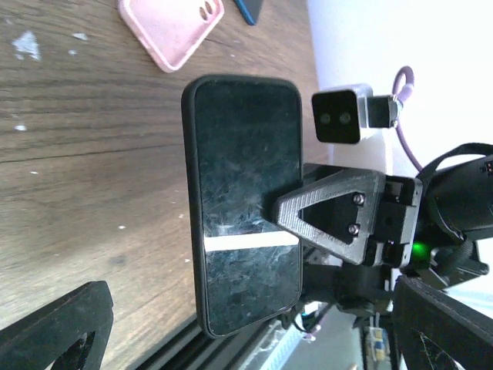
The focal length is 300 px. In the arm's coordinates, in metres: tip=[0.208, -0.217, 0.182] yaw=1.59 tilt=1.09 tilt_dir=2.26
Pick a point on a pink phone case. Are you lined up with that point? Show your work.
Pink phone case: at (170, 27)
Where the gripper would land if it went straight down: (22, 267)
Gap right in the picture ≈ 0.111 m
Gap up in the picture ≈ 0.237 m
Picture right, in the arm's axes = (cos(yaw), sin(yaw)) = (cos(1.59), sin(1.59)) = (-0.019, 1.000)
Picture up, in the arm's axes = (-sin(yaw), cos(yaw)) = (-1.000, -0.019)
Move = gap right × picture right + gap up × picture up = 0.111 × (-0.019, 1.000) + 0.237 × (-1.000, -0.019) = (-0.239, 0.106) m
Goal = tip + move = (0.208, -0.217) + (-0.239, 0.106) = (-0.031, -0.111) m
Distance to move = √((-0.239)² + 0.106²) = 0.261 m
Lined up (within 0.02 m)? 0.261 ≥ 0.02, so no
